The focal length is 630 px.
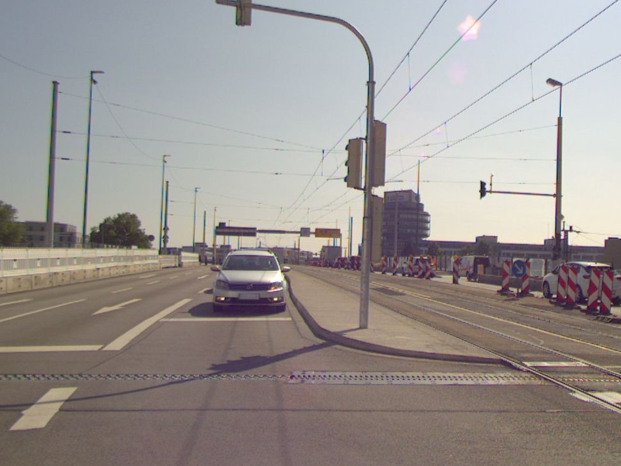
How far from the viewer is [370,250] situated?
37.5ft

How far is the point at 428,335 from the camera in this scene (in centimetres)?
1005

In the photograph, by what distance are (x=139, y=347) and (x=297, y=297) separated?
724 cm

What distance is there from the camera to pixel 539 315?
13.7m

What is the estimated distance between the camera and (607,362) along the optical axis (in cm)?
782

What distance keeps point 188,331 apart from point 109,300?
287 inches

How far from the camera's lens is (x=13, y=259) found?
2387 cm

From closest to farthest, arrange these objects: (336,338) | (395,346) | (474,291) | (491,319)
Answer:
(395,346)
(336,338)
(491,319)
(474,291)

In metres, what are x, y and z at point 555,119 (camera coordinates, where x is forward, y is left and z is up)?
(36.96, -14.86, 6.63)

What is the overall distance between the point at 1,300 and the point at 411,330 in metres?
12.2

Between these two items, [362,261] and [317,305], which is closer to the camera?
[362,261]

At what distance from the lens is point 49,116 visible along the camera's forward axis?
3503 cm

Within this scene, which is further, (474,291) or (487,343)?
(474,291)

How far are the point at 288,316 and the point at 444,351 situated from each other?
5.50 meters

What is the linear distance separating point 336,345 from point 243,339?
1579 millimetres

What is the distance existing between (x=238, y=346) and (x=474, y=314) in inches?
249

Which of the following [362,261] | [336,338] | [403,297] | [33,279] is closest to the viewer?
[336,338]

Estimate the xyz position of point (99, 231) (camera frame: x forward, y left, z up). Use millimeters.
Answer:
(46161, 14495, 128)

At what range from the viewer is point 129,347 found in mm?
9617

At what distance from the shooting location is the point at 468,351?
8.59m

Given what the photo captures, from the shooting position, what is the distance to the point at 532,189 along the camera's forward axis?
36741 mm

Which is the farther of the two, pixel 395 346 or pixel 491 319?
pixel 491 319

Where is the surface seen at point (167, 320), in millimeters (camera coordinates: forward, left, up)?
(13150, 2825, -1695)
